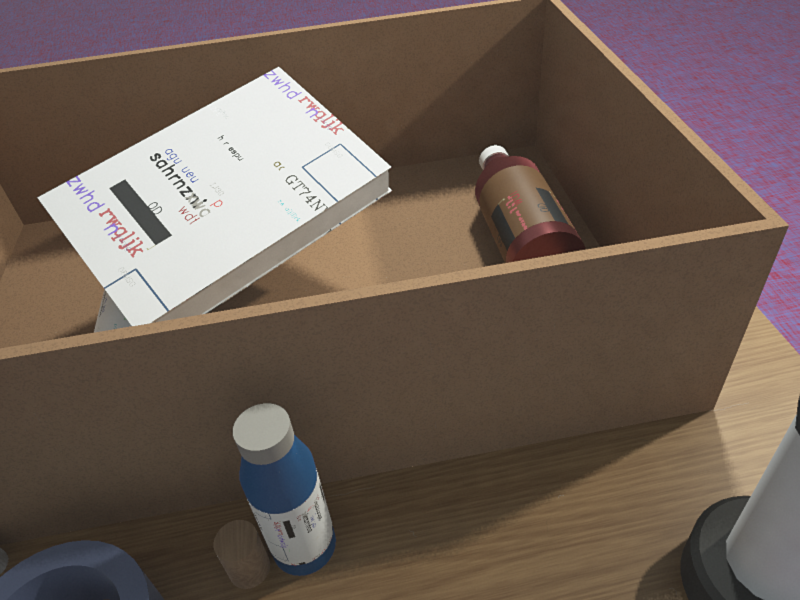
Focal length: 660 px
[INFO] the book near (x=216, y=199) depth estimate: 52.7 centimetres
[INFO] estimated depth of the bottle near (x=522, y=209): 57.5 centimetres
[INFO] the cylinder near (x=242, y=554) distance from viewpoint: 39.5 centimetres
